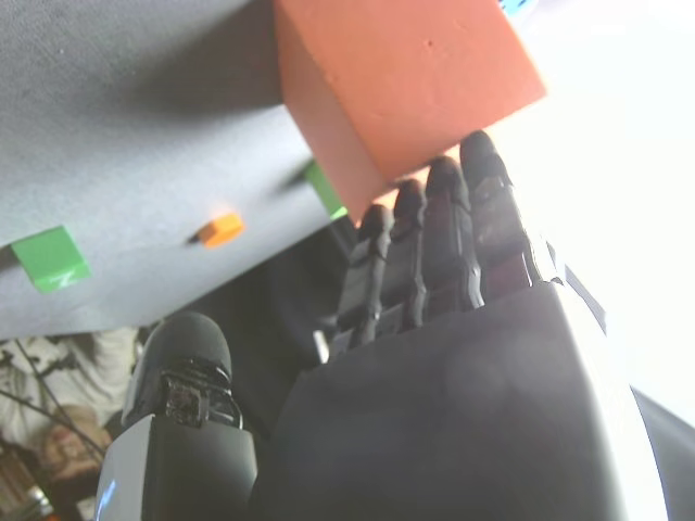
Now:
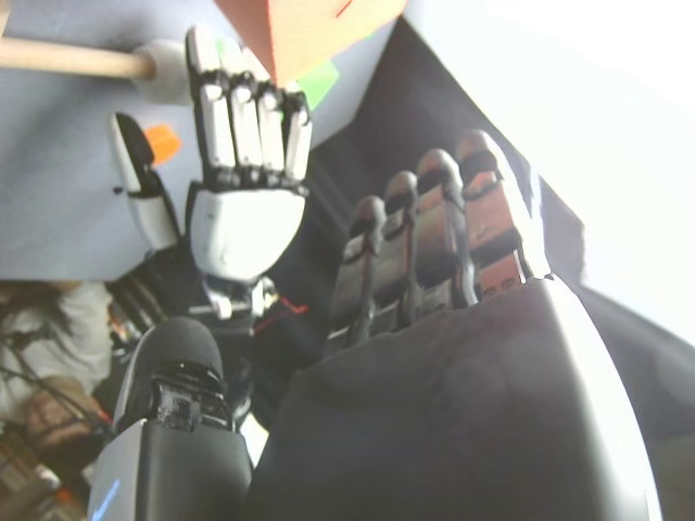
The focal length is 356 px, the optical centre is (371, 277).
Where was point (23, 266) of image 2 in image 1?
[80, 322]
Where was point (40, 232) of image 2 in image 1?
[105, 297]
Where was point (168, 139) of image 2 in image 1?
[234, 226]
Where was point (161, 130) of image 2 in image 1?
[229, 218]
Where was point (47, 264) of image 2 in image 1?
[100, 318]
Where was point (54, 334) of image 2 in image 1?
[78, 365]
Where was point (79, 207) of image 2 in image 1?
[143, 276]
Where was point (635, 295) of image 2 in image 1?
[657, 389]
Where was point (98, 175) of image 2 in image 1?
[167, 252]
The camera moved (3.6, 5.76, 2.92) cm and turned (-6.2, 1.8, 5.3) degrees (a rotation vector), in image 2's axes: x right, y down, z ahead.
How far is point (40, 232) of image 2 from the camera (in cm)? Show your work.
Same point in image 1: (105, 297)
Lens distortion: small
Without the rotation = (105, 297) rotated by (6.2, -1.8, -5.3) degrees = (90, 284)
Shift in y = 284 - 232 = 52 px
Pixels from centre = 284 - 277 = 7 px
Depth = (focal length * move down - pixels from centre * move ahead) / shift = (356 * 5.76 - 7 * 2.92) / 52 = (2050.56 - 20.44) / 52 = 2030.12 / 52 = 39.0 cm
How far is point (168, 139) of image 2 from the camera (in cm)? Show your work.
Same point in image 1: (234, 226)
Lens distortion: small
Without the rotation = (234, 226) rotated by (6.2, -1.8, -5.3) degrees = (212, 199)
Shift in y = 199 - 139 = 60 px
Pixels from centre = 199 - 277 = -78 px
Depth = (focal length * move down - pixels from centre * move ahead) / shift = (356 * 5.76 - (-78) * 2.92) / 60 = (2050.56 - (-227.76)) / 60 = 2278.32 / 60 = 38.0 cm
